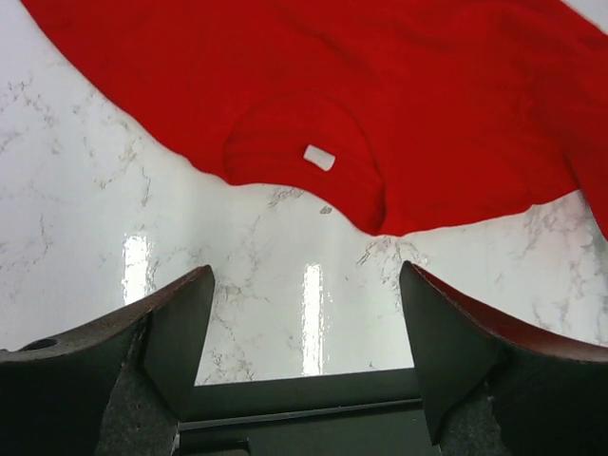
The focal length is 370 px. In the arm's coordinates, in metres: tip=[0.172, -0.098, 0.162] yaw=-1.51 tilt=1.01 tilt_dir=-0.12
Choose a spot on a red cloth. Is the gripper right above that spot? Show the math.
Red cloth: at (459, 111)
Where the gripper would land: (251, 273)
Offset right in the picture ≈ 0.182 m
Offset up in the picture ≈ 0.146 m
Picture right, in the arm's axes = (cos(yaw), sin(yaw)) = (cos(-1.51), sin(-1.51)) = (0.061, -0.998)
Picture up, in the arm's axes = (-sin(yaw), cos(yaw)) = (0.998, 0.061)
Move = offset right × picture right + offset up × picture up = 0.182 × (0.061, -0.998) + 0.146 × (0.998, 0.061) = (0.157, -0.173) m
Goal = tip + move = (0.172, -0.098) + (0.157, -0.173) = (0.329, -0.271) m
Length of the move = √(0.157² + (-0.173)²) = 0.234 m
Lined up (within 0.02 m)? 0.234 ≥ 0.02, so no
